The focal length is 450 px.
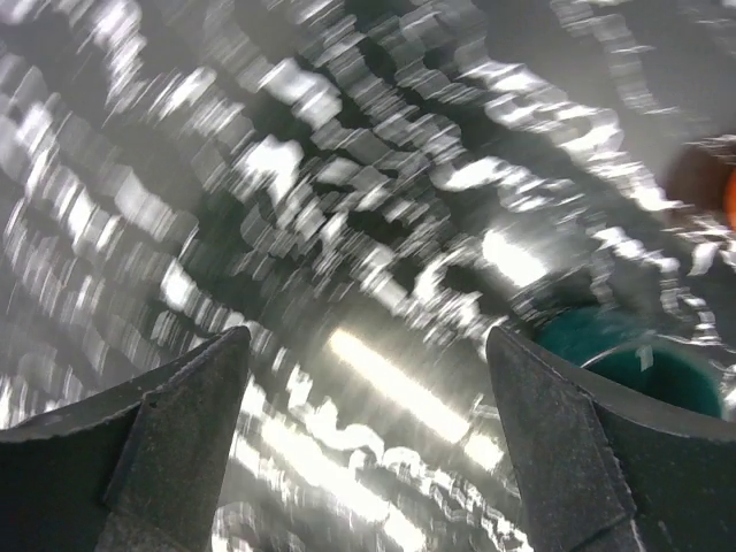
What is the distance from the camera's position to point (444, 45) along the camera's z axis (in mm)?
287

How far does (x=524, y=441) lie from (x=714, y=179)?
0.263 metres

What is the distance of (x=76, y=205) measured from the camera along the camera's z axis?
0.351 m

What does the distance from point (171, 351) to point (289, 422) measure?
4.42 inches

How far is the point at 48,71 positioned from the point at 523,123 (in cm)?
34.4

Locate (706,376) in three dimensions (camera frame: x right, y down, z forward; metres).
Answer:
(0.172, 0.049, 0.230)

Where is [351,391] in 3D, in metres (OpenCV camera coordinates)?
(-0.016, 0.086, 0.351)

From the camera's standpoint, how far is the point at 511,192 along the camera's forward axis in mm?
301

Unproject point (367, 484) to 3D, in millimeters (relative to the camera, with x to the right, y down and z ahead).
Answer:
(-4, 167, 368)

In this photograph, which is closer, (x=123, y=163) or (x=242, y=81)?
(x=242, y=81)

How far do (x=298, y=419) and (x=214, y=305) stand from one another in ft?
0.371

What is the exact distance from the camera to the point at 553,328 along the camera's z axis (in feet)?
0.999

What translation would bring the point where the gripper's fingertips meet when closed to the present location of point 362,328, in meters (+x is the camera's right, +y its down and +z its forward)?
(-0.005, 0.016, 0.189)

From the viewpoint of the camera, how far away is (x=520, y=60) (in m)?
0.282

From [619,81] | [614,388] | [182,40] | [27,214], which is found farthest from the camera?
[27,214]

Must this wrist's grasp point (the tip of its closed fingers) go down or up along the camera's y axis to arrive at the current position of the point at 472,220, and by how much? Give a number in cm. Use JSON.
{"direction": "up", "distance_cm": 6.1}

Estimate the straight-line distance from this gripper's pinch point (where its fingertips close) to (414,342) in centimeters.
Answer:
19.0

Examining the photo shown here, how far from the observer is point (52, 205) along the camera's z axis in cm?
35.4

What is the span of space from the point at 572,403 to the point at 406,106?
0.253m

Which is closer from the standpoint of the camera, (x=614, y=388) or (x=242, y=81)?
(x=614, y=388)

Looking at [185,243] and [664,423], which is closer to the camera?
[664,423]

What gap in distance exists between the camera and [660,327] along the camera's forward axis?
30.6 cm

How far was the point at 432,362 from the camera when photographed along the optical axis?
0.336m

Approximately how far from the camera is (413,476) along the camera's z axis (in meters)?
0.360

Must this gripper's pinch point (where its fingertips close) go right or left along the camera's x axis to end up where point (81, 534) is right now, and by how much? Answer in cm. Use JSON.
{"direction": "left", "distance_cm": 4.2}

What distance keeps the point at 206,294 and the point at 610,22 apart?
331mm

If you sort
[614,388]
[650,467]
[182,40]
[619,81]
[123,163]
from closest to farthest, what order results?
[650,467]
[614,388]
[619,81]
[182,40]
[123,163]
